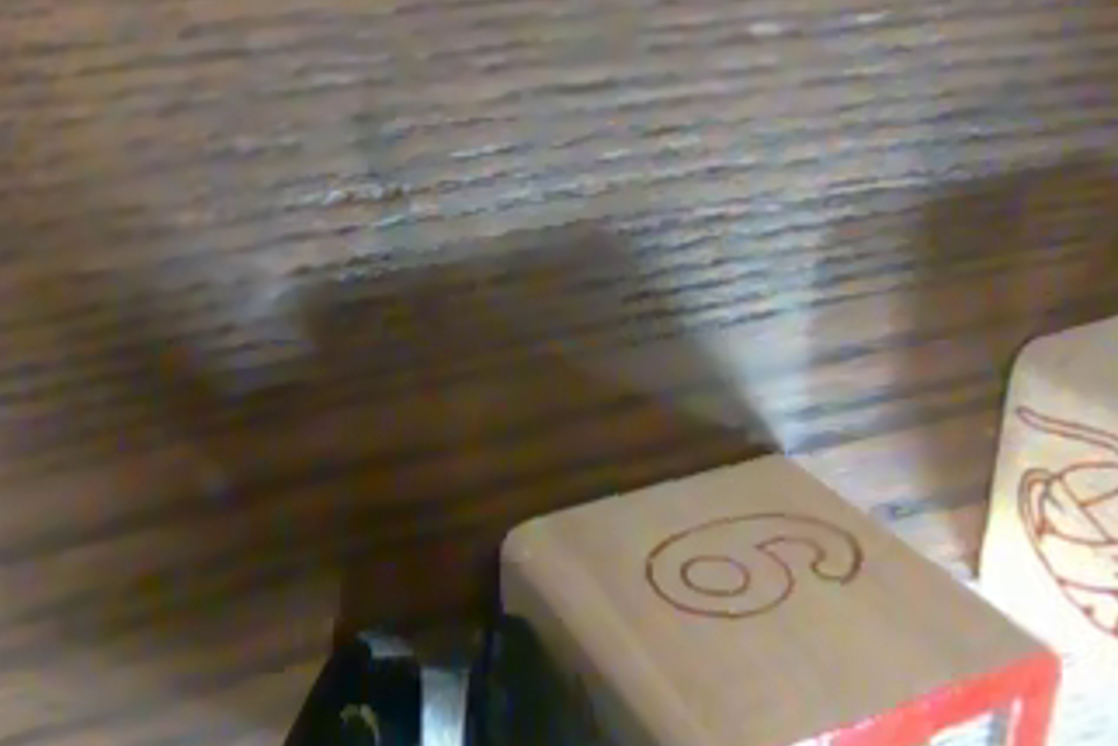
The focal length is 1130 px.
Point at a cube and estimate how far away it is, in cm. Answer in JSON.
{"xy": [817, 692], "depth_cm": 7.6}
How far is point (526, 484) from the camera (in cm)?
9.5
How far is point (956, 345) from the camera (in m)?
0.108
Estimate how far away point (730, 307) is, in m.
0.096
